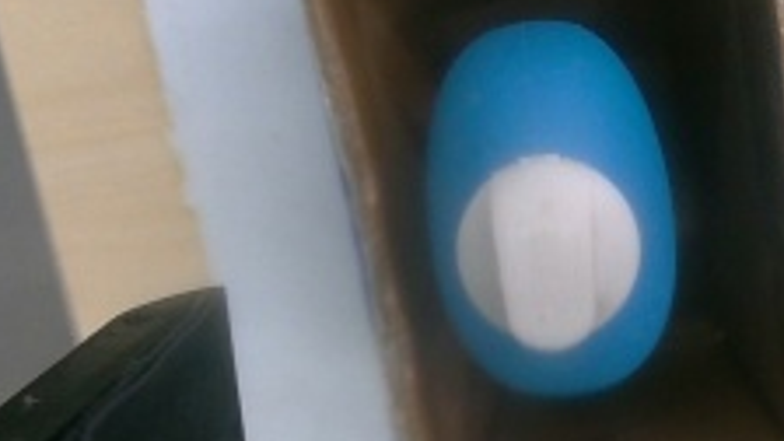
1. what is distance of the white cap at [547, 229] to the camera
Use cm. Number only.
12.6
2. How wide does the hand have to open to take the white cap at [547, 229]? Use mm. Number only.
31
